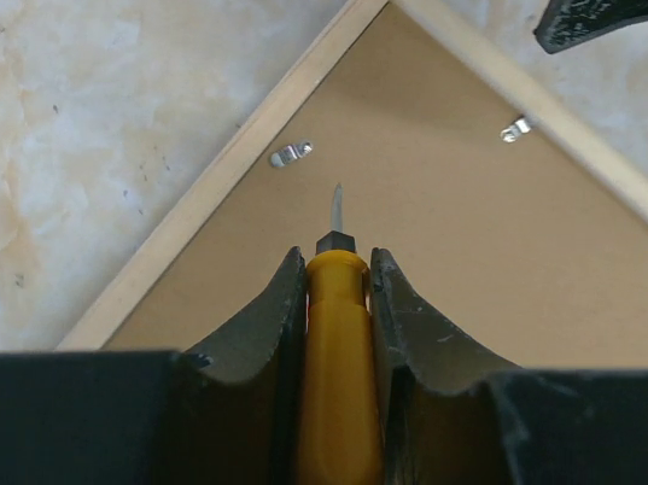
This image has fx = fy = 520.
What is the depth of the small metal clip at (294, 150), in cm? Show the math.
Actual size ≈ 2.3 cm
Opposite edges: (270, 163), (310, 143)
Apparent size = √((310 − 270)² + (163 − 143)²) = 45 px
Depth = focal length × actual size ÷ apparent size = 520 × 2.3 ÷ 45 = 26.6 cm
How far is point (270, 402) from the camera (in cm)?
7.5
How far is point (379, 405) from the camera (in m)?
0.097
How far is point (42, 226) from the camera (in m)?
0.257
